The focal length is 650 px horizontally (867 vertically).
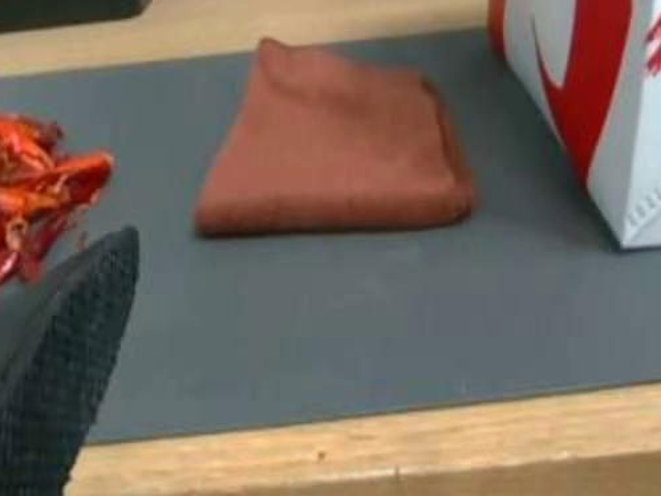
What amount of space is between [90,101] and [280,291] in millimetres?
300

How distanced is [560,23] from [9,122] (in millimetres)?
339

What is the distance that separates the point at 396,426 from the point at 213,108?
12.18 inches

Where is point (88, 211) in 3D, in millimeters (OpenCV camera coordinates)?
(-143, -16, 386)

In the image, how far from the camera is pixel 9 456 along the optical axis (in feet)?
0.275

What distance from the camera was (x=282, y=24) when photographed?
0.664 m

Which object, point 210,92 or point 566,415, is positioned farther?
point 210,92

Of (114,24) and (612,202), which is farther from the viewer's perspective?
(114,24)

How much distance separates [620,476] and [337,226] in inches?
6.57

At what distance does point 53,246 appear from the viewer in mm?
354

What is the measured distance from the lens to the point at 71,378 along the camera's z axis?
0.100 metres

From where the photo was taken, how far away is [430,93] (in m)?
0.448

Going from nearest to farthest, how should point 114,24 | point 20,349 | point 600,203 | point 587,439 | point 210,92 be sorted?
1. point 20,349
2. point 587,439
3. point 600,203
4. point 210,92
5. point 114,24

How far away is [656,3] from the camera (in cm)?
26.7

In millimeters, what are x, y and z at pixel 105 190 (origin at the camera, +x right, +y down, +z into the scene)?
(-140, -27, 407)

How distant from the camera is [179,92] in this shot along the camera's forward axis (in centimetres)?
53.3

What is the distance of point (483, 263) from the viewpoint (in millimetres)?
316

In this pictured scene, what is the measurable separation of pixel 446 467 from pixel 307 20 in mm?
498

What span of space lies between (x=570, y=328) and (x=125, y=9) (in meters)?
0.617

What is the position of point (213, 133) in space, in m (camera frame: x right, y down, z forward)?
(-0.083, -0.061, 0.459)

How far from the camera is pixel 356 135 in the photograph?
1.300ft

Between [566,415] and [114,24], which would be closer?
[566,415]

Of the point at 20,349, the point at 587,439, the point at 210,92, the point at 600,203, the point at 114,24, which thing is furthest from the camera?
the point at 114,24
